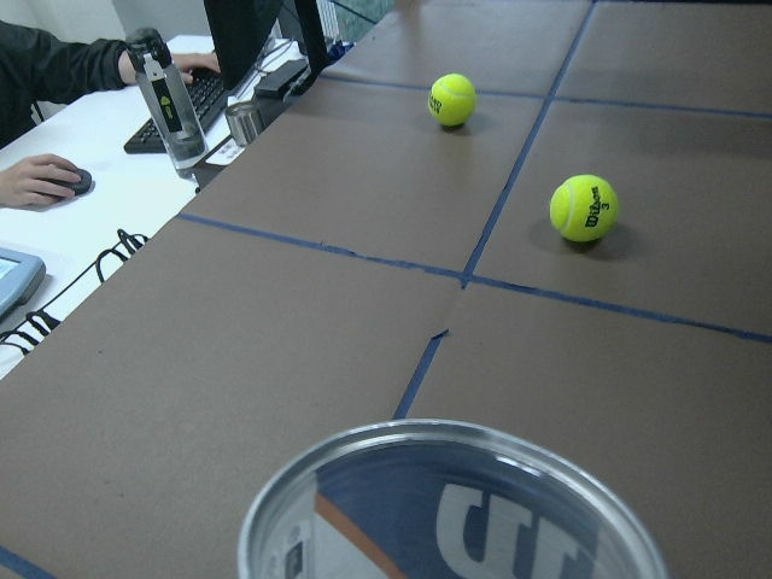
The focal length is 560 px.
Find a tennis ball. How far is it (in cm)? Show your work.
Position in the image: (583, 205)
Endpoints: (550, 208), (618, 208)
Apparent size = 618 − 550 = 68 px
Actual size ≈ 6.6 cm
Distance = focal length × actual size ÷ apparent size = 560 × 6.6 ÷ 68 = 54.4 cm
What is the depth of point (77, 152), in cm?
113.9
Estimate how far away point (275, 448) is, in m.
0.47
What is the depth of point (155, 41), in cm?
86.2
